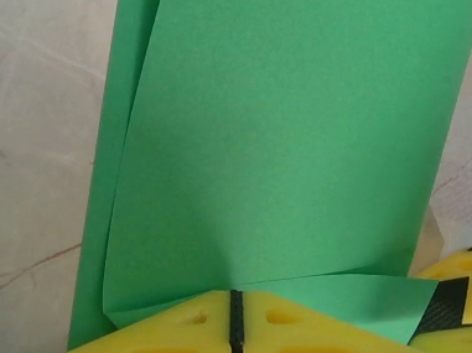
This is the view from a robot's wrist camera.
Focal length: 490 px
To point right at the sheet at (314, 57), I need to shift 1.5 cm to the right and 4.4 cm up.
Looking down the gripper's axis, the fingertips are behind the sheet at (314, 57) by 2.2 cm.
